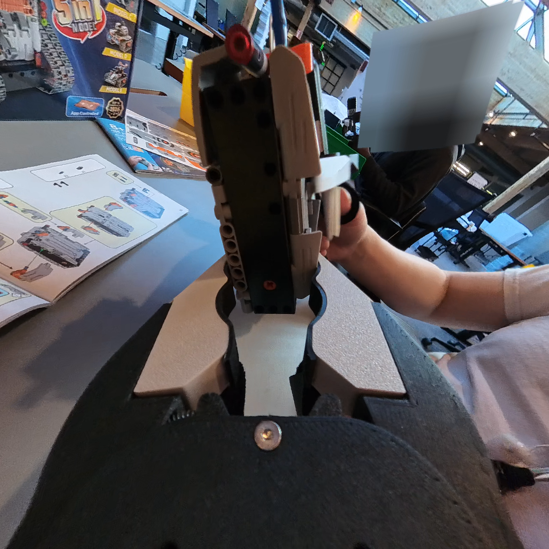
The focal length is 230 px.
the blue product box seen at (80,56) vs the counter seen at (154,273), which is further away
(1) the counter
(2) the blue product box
(2) the blue product box

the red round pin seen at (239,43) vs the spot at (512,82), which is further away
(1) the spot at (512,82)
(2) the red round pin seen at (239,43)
(1) the spot at (512,82)

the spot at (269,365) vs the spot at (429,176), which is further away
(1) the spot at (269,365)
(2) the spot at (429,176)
(2) the spot at (429,176)

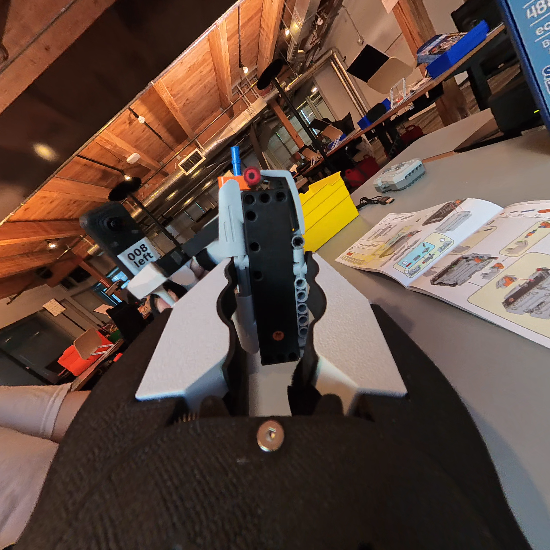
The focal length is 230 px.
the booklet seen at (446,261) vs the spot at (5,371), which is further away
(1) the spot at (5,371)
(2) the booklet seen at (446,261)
(1) the spot at (5,371)

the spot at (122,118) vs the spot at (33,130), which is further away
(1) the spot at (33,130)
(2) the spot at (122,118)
(2) the spot at (122,118)

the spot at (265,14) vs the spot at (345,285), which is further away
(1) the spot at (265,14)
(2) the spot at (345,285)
(1) the spot at (265,14)

